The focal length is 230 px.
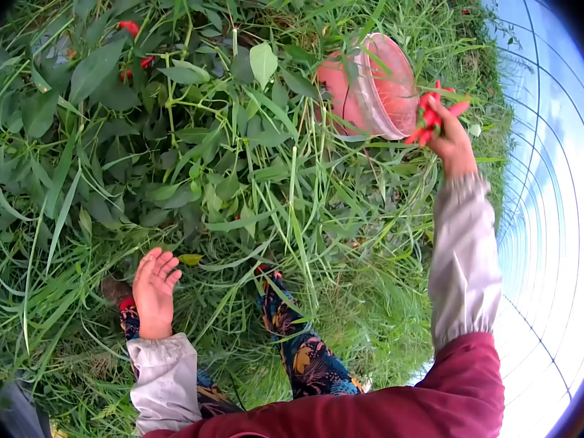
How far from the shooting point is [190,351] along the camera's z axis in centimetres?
30.3

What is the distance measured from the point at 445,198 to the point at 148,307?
51.0 centimetres

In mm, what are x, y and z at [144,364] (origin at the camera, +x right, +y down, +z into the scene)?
(-233, 236, 244)

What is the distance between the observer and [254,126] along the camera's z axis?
29.5 cm

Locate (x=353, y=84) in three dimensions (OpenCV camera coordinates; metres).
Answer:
(0.141, -0.300, 0.426)

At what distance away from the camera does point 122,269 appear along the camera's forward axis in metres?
0.618

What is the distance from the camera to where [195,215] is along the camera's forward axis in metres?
0.439

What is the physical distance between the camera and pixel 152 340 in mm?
270

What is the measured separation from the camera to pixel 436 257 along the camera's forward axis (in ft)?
0.935

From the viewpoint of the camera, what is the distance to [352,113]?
0.507m

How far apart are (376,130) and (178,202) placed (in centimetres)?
46.4

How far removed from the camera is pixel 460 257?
0.832ft

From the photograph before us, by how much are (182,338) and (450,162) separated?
1.738 ft

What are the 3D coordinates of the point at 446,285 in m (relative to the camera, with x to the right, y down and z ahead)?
(0.212, 0.090, 0.243)

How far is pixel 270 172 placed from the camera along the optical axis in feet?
1.302
